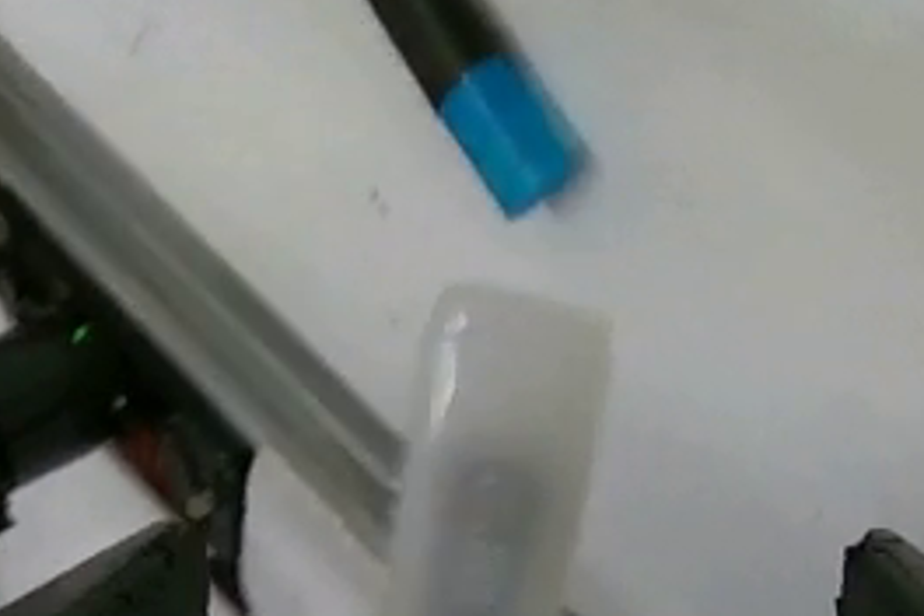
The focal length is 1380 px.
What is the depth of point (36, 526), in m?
0.808
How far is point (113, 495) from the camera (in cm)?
68.4
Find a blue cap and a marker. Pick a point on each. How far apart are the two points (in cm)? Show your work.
Blue cap: pixel (523, 145), depth ~ 33.1 cm
Marker: pixel (439, 19), depth ~ 33.2 cm
Gap across the image ~ 3.7 cm
Depth gap = 33.2 - 33.1 = 0.1 cm
Straight-line distance = sqrt(gap across the image**2 + depth gap**2) = sqrt(3.7**2 + 0.1**2) = 3.7 cm
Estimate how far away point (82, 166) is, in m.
0.554
